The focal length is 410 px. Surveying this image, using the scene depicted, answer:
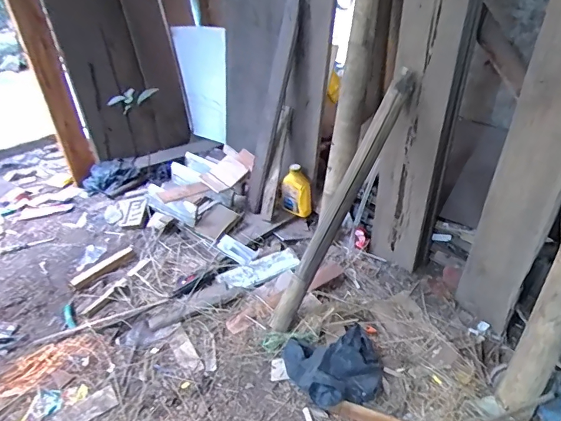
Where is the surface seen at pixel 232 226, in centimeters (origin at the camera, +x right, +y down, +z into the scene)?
(-16.9, 5.7, 154.6)

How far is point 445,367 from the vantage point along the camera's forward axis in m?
1.030

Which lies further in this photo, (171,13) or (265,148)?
(171,13)

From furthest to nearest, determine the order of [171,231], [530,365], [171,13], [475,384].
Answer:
[171,13] → [171,231] → [475,384] → [530,365]

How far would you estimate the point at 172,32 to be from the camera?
1.909 m

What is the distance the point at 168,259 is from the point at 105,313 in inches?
10.85

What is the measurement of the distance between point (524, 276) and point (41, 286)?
148.4 centimetres

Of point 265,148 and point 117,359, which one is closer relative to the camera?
point 117,359

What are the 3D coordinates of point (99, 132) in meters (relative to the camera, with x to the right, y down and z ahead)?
(-0.819, -0.359, 2.008)

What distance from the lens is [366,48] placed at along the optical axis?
4.029ft

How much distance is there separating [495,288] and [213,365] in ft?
2.641

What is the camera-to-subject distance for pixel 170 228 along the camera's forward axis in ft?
5.194

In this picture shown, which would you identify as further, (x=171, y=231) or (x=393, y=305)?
(x=171, y=231)

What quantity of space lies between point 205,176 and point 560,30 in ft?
4.065

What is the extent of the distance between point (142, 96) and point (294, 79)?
74.6 centimetres

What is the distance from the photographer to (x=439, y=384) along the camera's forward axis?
994 millimetres

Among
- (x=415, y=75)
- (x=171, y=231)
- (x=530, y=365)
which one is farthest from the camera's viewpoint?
(x=171, y=231)

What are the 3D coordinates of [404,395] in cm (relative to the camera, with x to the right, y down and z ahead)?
(31.1, 46.1, 98.6)

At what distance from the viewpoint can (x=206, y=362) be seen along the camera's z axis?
113.1cm

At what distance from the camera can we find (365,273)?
1.348 metres

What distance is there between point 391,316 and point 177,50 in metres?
1.511

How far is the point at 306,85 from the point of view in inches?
56.98

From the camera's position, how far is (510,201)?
3.299 ft
